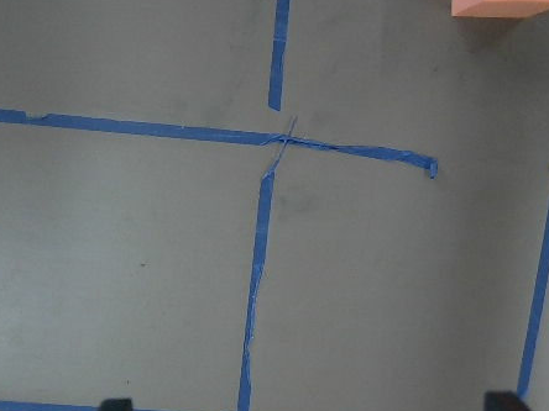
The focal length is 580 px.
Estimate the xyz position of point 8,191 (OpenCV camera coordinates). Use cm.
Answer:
(-20.9, -1.1, 44.7)

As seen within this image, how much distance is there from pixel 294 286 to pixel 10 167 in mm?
245

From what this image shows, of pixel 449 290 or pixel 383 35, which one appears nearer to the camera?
pixel 383 35

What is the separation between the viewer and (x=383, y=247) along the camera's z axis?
475mm

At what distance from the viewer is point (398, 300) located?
1.586 feet

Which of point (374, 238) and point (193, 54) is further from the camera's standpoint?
point (374, 238)

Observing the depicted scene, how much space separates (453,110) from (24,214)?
35.1cm

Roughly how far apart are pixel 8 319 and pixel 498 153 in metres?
0.420

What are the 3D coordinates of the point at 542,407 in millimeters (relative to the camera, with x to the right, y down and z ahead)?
(234, 177, 508)

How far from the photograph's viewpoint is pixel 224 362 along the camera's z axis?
48.2cm

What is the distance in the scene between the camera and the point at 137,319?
0.471 metres

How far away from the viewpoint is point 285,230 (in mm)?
467

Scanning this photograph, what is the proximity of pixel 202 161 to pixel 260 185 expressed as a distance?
0.165 feet

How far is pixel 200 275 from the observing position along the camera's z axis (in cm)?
46.9

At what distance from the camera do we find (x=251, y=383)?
486 mm

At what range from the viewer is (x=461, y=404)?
502 mm

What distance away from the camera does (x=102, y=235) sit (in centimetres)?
45.8

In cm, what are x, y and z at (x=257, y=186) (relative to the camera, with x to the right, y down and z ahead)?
(-1.3, -1.5, 46.0)

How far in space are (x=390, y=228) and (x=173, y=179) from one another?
0.180m

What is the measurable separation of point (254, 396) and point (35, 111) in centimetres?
29.2

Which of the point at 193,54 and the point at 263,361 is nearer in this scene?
the point at 193,54
